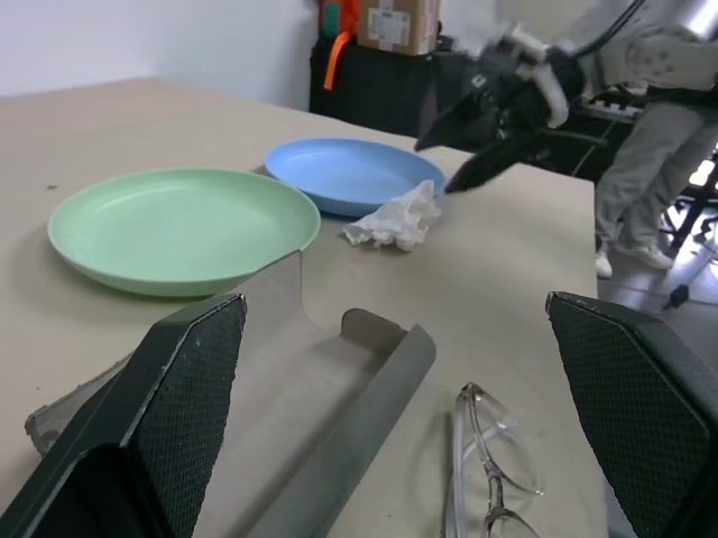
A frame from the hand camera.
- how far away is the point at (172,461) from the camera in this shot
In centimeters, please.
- 6.5 cm
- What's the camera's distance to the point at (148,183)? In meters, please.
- 0.371 m
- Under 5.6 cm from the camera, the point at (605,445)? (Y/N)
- N
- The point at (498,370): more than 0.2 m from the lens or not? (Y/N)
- Y
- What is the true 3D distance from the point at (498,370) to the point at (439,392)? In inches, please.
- 1.8 in
